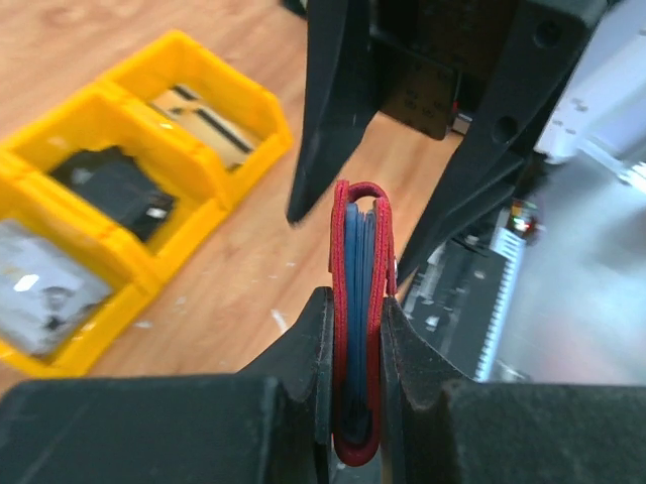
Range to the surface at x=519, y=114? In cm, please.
about 13.9 cm
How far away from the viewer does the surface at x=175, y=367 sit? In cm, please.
about 44.1 cm
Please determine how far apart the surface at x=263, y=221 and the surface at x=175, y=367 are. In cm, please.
about 19.1 cm
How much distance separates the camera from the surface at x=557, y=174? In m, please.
about 0.729 m
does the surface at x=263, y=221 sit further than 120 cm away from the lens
nope
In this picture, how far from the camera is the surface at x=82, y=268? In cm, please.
about 43.6 cm
